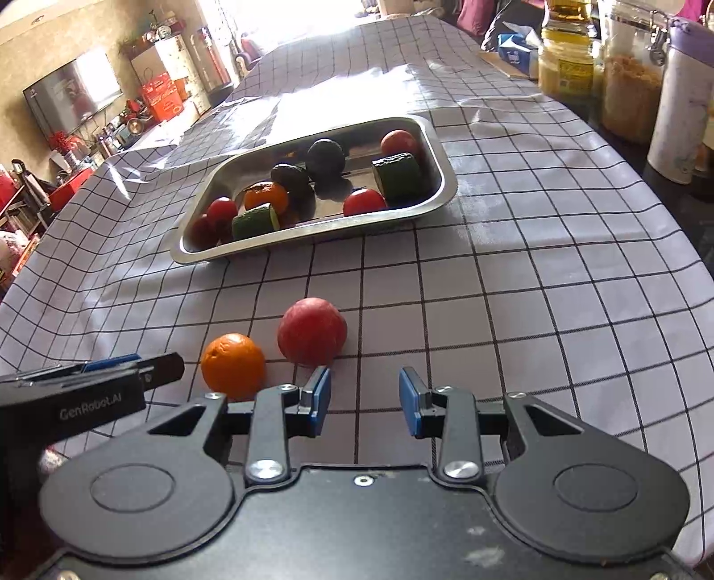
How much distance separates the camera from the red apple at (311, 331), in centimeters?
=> 17.8 cm
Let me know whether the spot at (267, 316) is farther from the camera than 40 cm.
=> no
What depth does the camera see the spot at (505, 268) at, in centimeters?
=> 21.4 cm
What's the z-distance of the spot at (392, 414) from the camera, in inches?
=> 6.8 in
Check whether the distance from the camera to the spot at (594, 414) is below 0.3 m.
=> yes
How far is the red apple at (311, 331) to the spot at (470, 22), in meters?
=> 3.567 m
